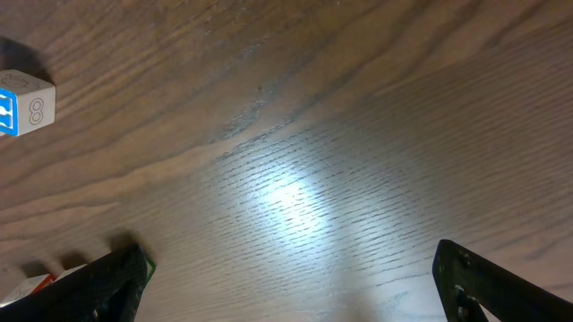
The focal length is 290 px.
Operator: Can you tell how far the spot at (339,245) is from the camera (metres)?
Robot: The spot at (339,245) lies at roughly 0.241 metres from the camera.
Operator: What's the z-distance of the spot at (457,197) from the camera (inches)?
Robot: The z-distance from the camera to the spot at (457,197) is 8.4 inches.
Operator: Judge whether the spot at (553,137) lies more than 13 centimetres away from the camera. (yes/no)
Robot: Yes
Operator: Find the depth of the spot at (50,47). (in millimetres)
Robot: The spot at (50,47) appears at a camera distance of 189 millimetres.
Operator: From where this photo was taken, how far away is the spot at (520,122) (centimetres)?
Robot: The range from the camera to the spot at (520,122) is 18.8 centimetres.
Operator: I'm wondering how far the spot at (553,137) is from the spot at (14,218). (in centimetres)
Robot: From the spot at (14,218) to the spot at (553,137) it is 42.7 centimetres.
